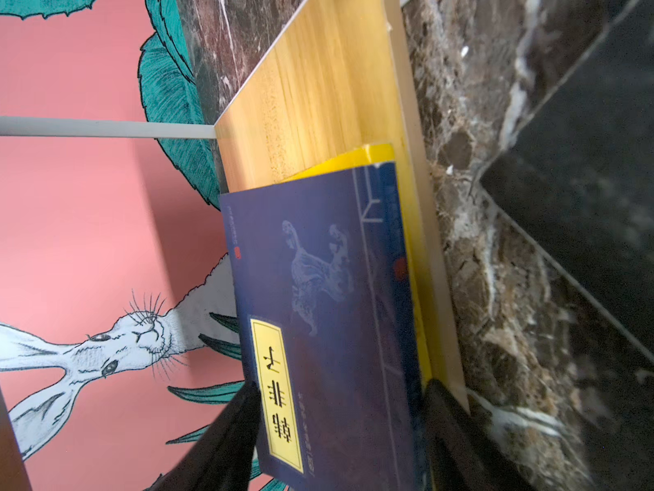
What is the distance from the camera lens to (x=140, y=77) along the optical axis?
1.182 ft

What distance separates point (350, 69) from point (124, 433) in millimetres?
432

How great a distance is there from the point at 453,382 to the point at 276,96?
0.560 feet

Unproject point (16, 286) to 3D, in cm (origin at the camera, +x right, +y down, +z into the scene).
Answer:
(-31.6, 3.9, 29.8)

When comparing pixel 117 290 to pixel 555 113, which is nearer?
pixel 555 113

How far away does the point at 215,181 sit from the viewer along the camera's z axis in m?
0.405

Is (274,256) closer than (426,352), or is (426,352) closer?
(426,352)

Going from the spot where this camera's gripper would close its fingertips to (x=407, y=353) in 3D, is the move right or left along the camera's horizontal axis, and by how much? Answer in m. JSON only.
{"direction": "right", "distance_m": 0.021}

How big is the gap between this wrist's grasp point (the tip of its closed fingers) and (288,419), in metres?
0.078

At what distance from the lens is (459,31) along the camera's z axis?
0.370 ft

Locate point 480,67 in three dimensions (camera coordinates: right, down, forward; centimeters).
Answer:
(6.4, -6.9, 11.0)

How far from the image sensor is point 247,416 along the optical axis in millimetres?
80

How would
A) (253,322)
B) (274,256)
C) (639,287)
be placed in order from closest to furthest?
1. (639,287)
2. (274,256)
3. (253,322)

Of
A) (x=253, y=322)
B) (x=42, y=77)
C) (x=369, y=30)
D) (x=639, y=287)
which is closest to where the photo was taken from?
(x=639, y=287)

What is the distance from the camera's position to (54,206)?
31.6cm

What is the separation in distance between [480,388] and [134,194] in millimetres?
406

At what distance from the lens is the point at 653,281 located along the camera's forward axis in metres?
0.052

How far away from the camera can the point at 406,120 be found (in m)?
0.104

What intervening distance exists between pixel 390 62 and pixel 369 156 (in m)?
0.035

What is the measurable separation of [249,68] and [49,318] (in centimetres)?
32.2

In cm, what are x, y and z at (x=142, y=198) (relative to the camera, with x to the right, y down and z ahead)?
(-23.3, -5.6, 35.9)

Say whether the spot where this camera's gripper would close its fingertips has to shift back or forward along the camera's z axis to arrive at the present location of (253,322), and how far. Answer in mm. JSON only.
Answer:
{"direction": "forward", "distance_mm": 70}

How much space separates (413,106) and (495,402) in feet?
0.460

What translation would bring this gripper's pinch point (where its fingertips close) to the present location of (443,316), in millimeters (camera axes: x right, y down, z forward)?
(44, -20, 16)

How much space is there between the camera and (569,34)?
8.7 centimetres

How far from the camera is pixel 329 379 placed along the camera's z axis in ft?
0.392

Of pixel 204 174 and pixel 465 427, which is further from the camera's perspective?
pixel 204 174
